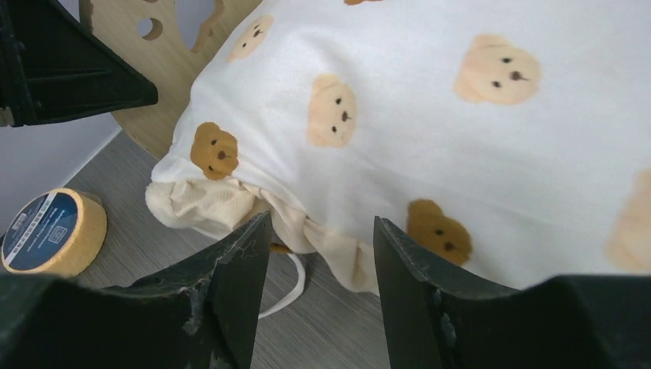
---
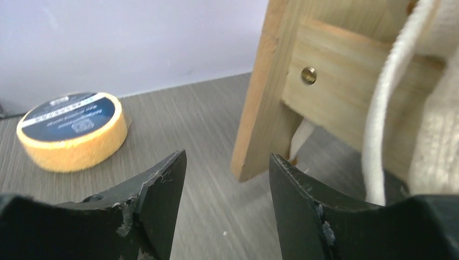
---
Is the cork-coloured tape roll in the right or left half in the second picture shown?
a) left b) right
a)

